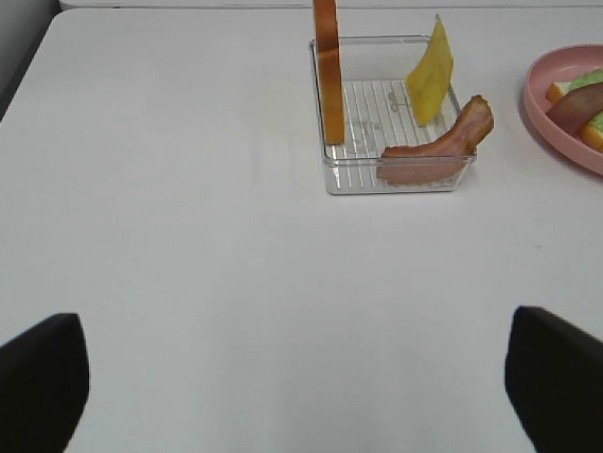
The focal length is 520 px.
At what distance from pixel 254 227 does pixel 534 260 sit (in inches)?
9.35

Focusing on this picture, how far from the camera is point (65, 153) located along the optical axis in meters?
0.509

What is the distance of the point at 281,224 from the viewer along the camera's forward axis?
0.460 meters

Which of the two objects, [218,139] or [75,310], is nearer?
[75,310]

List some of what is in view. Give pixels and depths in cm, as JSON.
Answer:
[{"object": "white counter", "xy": [225, 296], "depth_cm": 41.3}]

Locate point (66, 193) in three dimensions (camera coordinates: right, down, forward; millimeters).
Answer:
(-214, -30, 476)

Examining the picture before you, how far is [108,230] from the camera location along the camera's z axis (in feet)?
1.481

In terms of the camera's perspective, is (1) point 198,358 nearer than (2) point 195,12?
Yes

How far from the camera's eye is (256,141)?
526 mm

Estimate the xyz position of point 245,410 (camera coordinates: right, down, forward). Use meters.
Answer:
(-0.038, 0.124, 0.359)

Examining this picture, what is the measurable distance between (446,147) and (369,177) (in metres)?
0.073

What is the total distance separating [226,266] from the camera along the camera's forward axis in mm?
431

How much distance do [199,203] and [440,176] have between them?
21.8 cm

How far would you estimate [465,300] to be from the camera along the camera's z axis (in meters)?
0.417

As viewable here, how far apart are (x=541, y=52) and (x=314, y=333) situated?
46.8cm

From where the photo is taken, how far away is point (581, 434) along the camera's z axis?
0.097 metres

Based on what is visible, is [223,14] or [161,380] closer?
[161,380]

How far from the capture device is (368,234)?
1.494ft
